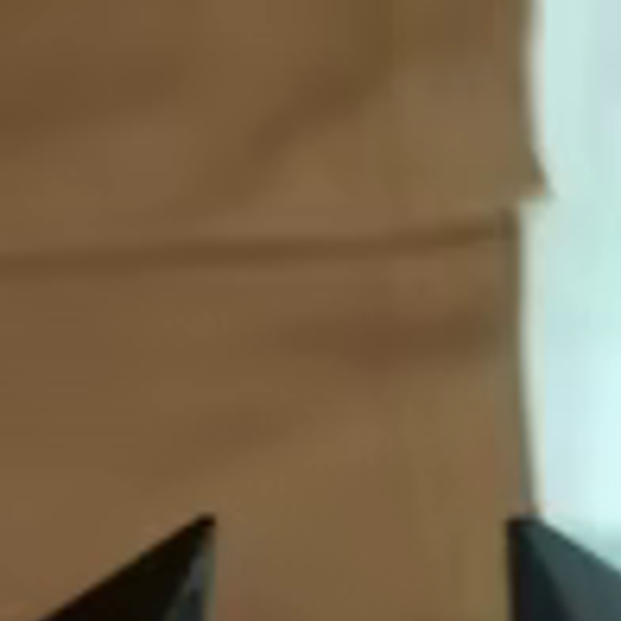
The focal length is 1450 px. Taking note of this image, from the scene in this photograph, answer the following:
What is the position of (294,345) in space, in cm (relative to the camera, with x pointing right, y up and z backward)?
(-0.3, -0.6, -25.3)

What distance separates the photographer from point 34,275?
0.832 feet

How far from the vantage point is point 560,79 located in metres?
0.235

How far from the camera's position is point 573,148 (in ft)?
0.789

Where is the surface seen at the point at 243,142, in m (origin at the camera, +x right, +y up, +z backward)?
(-0.011, 0.027, -0.236)

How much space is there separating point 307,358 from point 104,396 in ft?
0.127

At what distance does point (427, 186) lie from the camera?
23.5 centimetres

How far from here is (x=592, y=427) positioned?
0.875ft

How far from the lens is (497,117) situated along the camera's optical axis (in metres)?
0.232

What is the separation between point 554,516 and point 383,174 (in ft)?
0.271

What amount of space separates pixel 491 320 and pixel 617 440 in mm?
41

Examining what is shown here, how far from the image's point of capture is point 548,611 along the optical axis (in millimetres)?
170

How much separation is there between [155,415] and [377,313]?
47 millimetres

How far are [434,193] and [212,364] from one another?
5.2 cm

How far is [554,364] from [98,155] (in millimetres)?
89

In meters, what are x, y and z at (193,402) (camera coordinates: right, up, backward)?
(-0.021, -0.016, -0.261)

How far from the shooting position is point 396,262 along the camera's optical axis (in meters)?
0.242

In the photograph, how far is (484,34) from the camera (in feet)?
0.747
